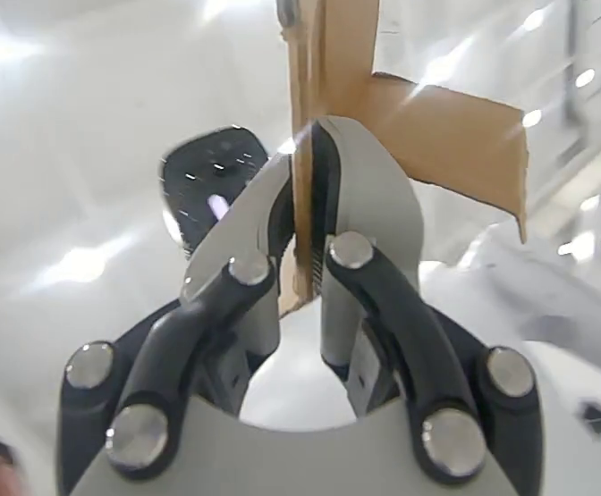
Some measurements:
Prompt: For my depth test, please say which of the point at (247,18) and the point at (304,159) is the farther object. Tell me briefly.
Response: The point at (247,18), I'd say.

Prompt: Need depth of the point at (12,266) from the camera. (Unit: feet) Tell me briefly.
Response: Close to 12.0 feet.

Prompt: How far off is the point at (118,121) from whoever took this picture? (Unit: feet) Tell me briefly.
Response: 11.4 feet.

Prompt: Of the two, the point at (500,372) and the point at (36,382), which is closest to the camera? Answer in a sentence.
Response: It's the point at (500,372).

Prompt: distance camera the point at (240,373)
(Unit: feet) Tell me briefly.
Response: Looks like 0.3 feet.

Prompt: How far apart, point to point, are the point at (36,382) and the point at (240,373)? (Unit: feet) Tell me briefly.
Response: About 16.1 feet apart.

